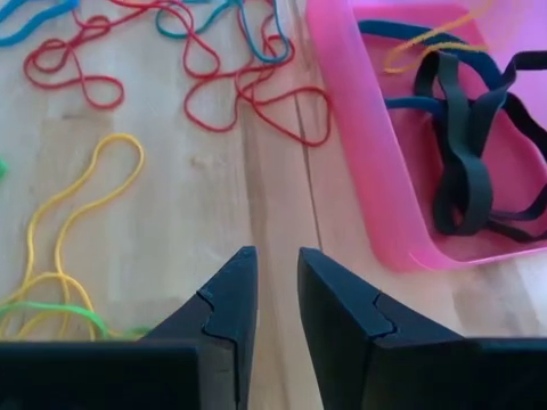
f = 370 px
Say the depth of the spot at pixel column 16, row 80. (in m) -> 0.240 m.
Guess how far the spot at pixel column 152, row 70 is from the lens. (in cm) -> 26.6 cm.
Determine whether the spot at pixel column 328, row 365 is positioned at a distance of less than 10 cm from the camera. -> Yes.
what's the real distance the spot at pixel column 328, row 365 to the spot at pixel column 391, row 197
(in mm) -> 158 mm.
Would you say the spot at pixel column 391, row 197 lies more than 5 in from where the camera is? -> Yes.
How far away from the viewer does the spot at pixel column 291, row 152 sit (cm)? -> 26.7 cm.
